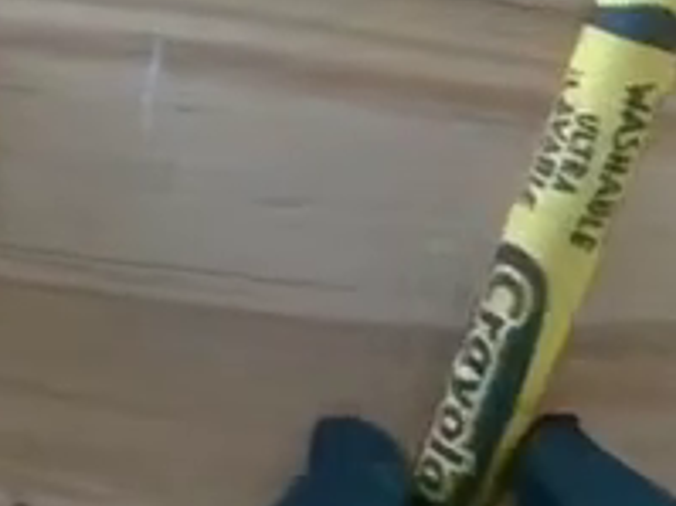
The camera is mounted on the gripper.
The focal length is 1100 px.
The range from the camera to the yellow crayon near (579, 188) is 3.6in.
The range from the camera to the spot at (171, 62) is 3.6in.
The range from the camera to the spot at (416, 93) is 3.6in.
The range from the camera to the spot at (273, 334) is 3.9in.
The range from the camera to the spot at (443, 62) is 3.6in.
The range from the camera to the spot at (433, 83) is 3.6in.
